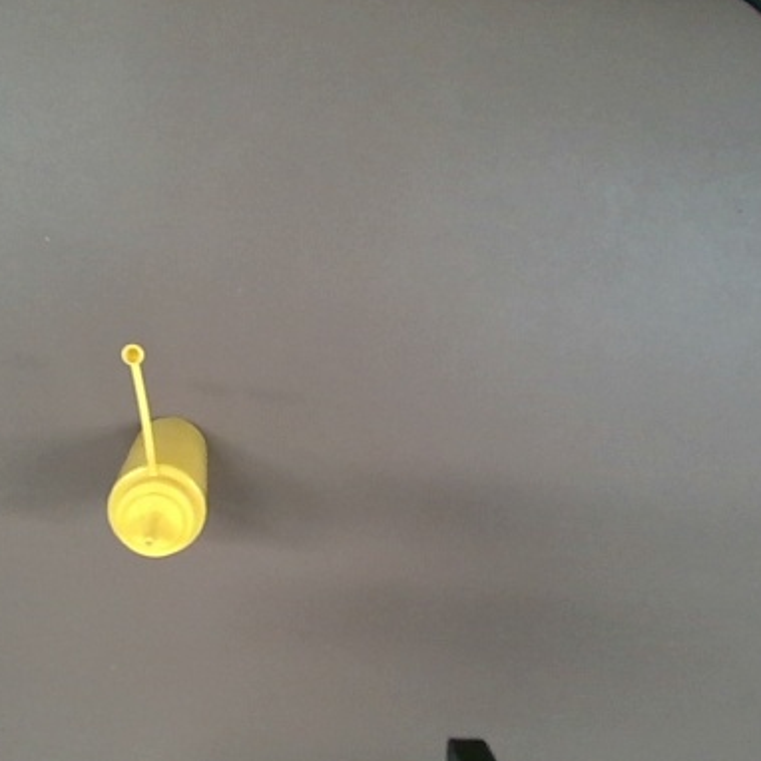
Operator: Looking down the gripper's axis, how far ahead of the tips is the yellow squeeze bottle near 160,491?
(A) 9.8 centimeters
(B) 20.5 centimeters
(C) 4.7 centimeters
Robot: (B) 20.5 centimeters
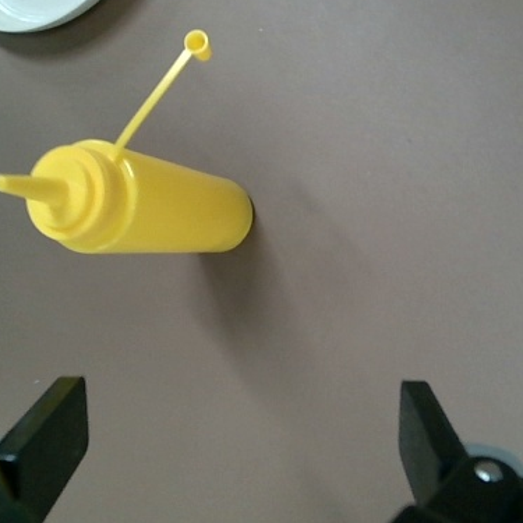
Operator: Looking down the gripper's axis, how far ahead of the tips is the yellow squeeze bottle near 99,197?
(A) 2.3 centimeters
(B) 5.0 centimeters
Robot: (B) 5.0 centimeters
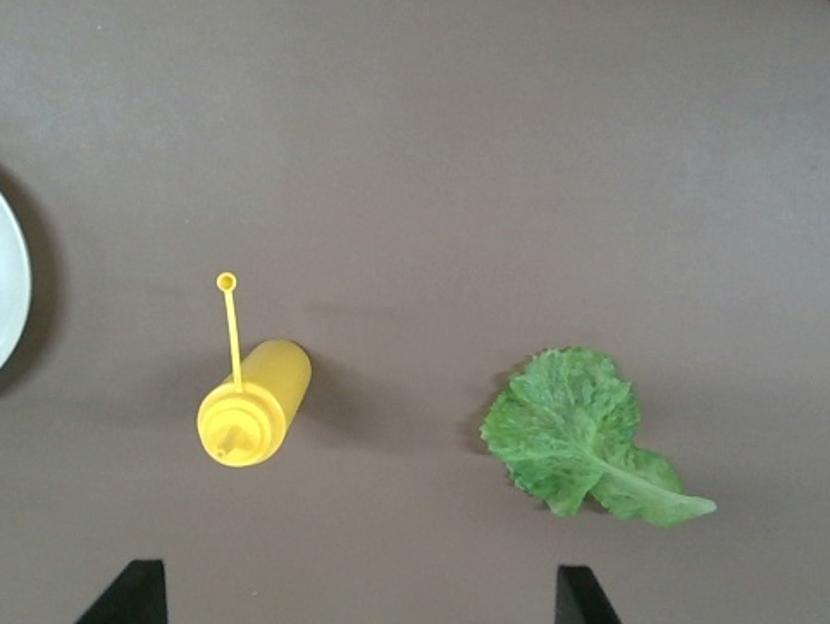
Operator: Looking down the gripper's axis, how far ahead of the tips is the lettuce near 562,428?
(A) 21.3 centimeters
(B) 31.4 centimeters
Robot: (B) 31.4 centimeters
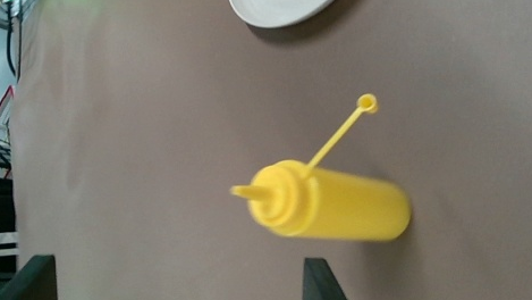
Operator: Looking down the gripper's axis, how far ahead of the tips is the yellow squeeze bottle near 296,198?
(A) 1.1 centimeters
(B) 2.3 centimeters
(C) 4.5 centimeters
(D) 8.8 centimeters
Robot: (D) 8.8 centimeters
